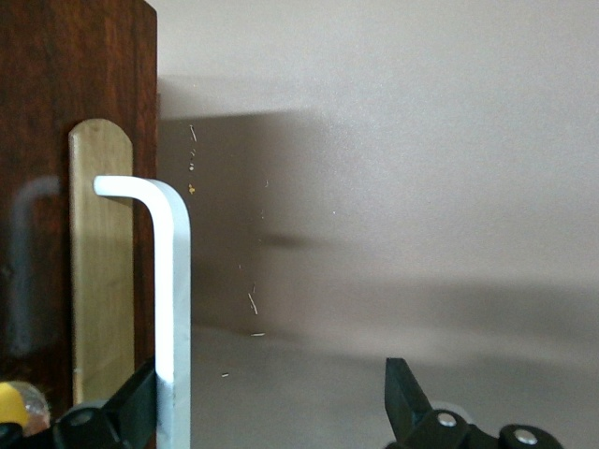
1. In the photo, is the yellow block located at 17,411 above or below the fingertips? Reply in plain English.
The yellow block located at 17,411 appears below the fingertips in the photo.
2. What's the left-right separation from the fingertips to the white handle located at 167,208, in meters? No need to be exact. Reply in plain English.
The off-center distance of the white handle located at 167,208 from the gripper centerline is 0.04 m left.
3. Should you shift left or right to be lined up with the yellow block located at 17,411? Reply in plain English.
Relative to the gripper, the yellow block located at 17,411 is on the left.
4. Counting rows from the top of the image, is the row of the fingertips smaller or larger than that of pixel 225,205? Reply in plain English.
The row number is larger for the fingertips.
